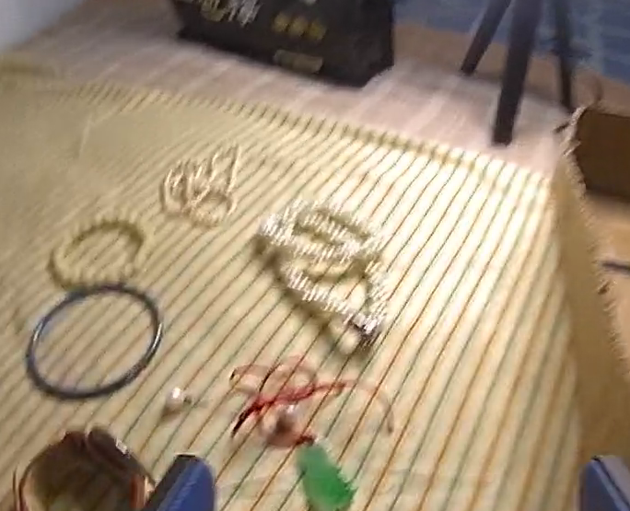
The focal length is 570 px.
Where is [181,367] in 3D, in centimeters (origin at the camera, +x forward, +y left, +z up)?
(24.5, 6.0, -4.9)

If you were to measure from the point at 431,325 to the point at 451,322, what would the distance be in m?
0.010

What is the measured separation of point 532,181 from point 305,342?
7.91 inches

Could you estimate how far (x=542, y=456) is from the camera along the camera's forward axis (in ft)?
0.684

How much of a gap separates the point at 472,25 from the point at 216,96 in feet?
1.261

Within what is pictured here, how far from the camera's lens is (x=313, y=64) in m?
0.468

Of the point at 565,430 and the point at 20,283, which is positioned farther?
the point at 20,283

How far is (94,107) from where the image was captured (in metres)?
0.428

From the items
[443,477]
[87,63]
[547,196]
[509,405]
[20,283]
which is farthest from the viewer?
[87,63]

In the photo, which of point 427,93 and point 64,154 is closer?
point 64,154

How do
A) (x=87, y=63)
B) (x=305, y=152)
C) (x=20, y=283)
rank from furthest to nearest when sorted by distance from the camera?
1. (x=87, y=63)
2. (x=305, y=152)
3. (x=20, y=283)

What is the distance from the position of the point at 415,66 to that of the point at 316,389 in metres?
0.370

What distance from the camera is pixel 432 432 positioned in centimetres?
21.9

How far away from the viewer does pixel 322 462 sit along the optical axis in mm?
210

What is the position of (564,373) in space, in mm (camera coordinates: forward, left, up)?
(239, -114, -53)

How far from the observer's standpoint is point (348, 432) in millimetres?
221

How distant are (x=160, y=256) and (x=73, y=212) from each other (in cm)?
7.8

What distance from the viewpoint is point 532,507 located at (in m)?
0.192

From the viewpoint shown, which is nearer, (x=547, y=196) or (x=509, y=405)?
(x=509, y=405)

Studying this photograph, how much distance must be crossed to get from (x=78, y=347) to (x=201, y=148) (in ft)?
0.569

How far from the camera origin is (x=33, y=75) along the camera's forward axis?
48.3 cm

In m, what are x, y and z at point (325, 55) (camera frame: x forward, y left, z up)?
(0.458, -0.005, 0.168)

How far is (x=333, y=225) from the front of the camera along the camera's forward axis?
321 millimetres
